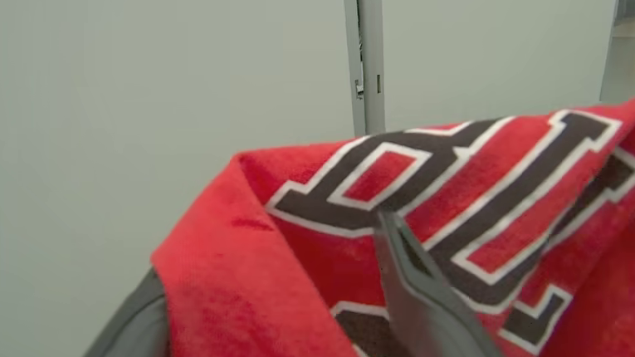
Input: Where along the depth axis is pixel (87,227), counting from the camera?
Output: 527 mm
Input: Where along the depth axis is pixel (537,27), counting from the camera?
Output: 1037 mm
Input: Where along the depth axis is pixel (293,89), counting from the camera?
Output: 675 mm
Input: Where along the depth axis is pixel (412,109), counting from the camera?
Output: 857 mm
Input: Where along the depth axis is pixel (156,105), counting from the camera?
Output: 547 mm
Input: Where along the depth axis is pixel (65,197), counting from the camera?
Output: 502 mm
